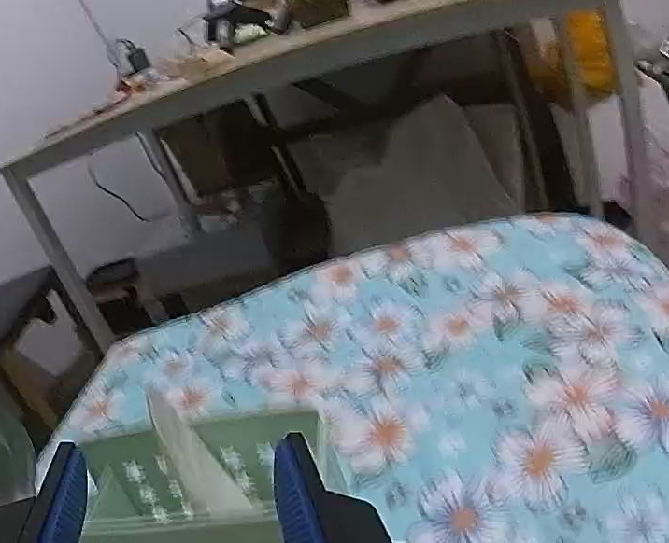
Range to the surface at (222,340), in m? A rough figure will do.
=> 0.56 m.
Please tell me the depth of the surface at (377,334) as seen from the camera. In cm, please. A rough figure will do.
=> 50 cm.
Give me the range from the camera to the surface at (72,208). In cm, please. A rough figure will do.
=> 186 cm.
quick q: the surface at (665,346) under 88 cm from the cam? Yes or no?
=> Yes.
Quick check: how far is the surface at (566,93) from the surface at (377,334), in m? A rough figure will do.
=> 1.32 m.
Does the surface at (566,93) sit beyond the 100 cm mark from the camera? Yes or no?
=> Yes.
